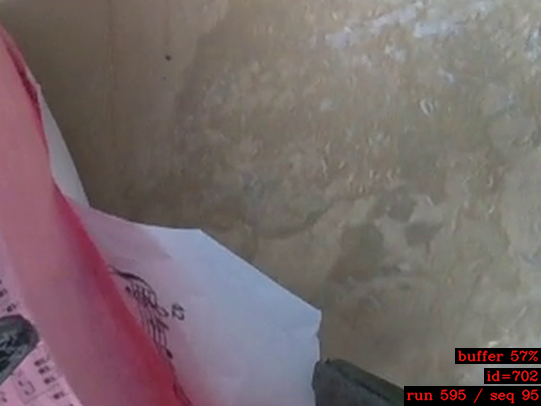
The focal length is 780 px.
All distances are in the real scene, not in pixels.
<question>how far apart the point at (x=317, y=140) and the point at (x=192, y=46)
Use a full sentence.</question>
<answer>The real-world distance between the point at (x=317, y=140) and the point at (x=192, y=46) is approximately 5 centimeters.</answer>
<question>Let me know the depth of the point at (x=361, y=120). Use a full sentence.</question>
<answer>The distance between the lens and the point at (x=361, y=120) is 22 centimeters.</answer>
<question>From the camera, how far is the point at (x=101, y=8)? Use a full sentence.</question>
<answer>The distance between the lens and the point at (x=101, y=8) is 24 centimeters.</answer>
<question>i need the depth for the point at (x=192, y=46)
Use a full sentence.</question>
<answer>The camera sees the point at (x=192, y=46) at a depth of 23 centimeters.</answer>
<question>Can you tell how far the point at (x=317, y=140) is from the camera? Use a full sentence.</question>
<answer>The distance between the camera and the point at (x=317, y=140) comes out to 23 centimeters.</answer>
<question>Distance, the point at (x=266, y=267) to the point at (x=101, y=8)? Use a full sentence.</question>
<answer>As the crow flies, the point at (x=266, y=267) to the point at (x=101, y=8) is 10 centimeters.</answer>
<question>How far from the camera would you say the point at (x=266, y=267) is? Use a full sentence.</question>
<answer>The distance from the camera to the point at (x=266, y=267) is 24 centimeters.</answer>
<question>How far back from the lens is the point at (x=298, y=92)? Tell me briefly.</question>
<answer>The point at (x=298, y=92) sits 22 centimeters from the camera.</answer>
